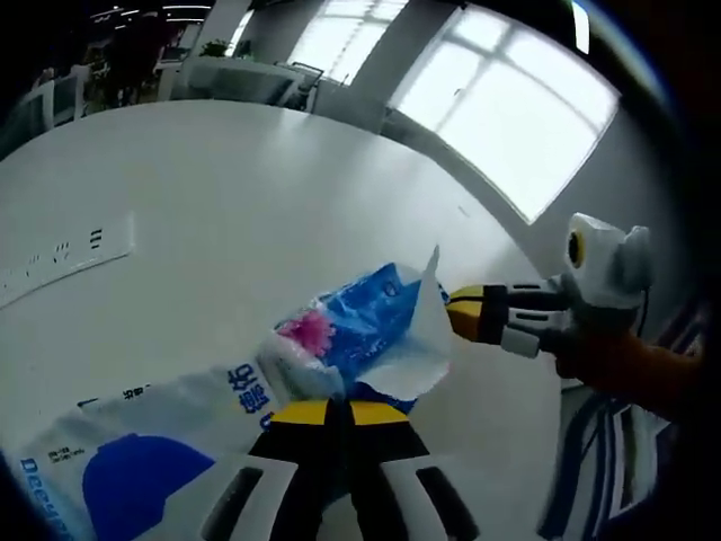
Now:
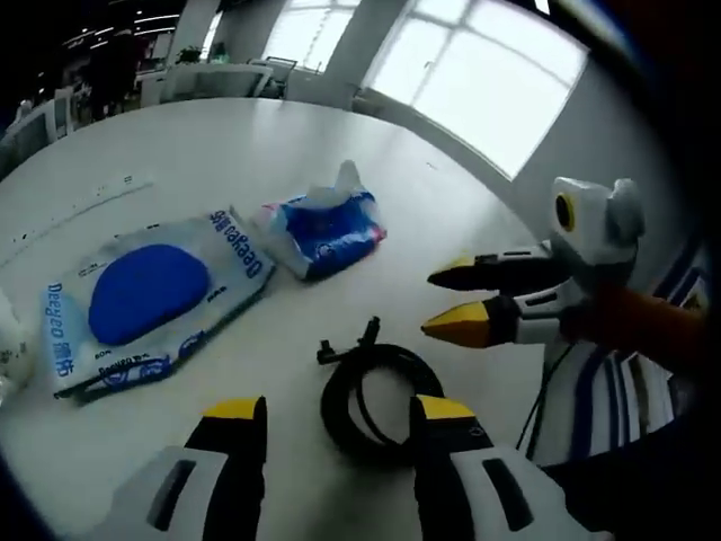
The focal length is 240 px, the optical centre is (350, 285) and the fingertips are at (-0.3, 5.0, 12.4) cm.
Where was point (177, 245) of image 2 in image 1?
[167, 434]
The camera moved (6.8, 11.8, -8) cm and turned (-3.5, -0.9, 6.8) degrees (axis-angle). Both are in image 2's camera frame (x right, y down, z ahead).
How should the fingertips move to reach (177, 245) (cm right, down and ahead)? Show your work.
In image 1: (167, 434)
Lens distortion: too large to triangulate
Depth by eye: about 17.3 cm
Right of the camera: about -15.7 cm
Down from the camera: about -3.7 cm
Offset = (right, down, depth) - fingertips = (-15.7, -3.7, 17.3) - (-0.3, 5.0, 12.4) = (-15.4, -8.7, 4.9) cm
Would closing now pinch that exact spot? no
